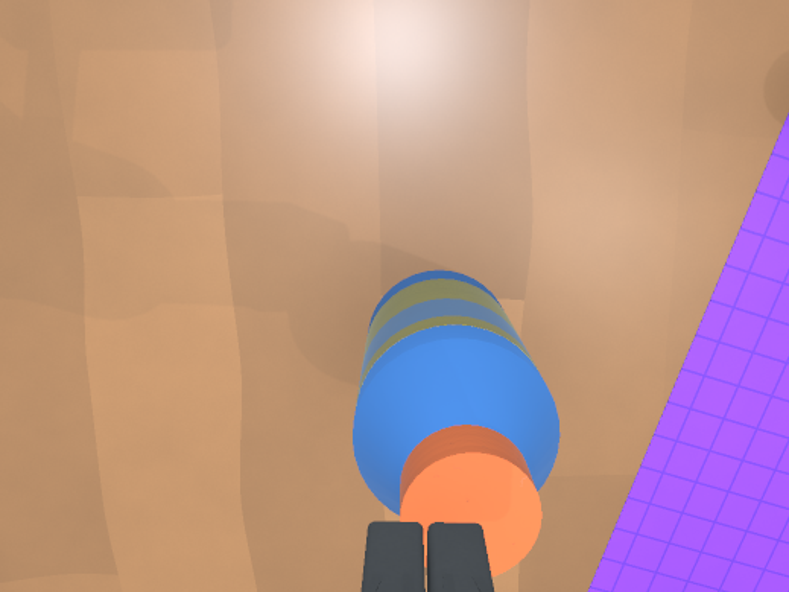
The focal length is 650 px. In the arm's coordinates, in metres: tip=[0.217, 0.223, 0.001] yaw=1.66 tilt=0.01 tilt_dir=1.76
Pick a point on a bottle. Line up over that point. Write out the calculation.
Bottle: at (455, 414)
Where the gripper would land: (422, 515)
Error right in the image ~ 0.007 m
Error up in the image ~ 0.015 m
Image right, in the arm's axes = (cos(yaw), sin(yaw)) = (cos(1.66), sin(1.66)) = (-0.089, 0.996)
Image up, in the arm's axes = (-sin(yaw), cos(yaw)) = (-0.996, -0.089)
Move = error right * image right + error up * image up = 0.007 * (-0.089, 0.996) + 0.015 * (-0.996, -0.089) = (-0.016, 0.006) m
New position = tip + move = (0.217, 0.223) + (-0.016, 0.006) = (0.201, 0.229) m
Distance to move = sqrt((-0.016)**2 + 0.006**2) = 0.017 m
Lined up before the move (within 0.02 m)? 0.017 < 0.02, so yes
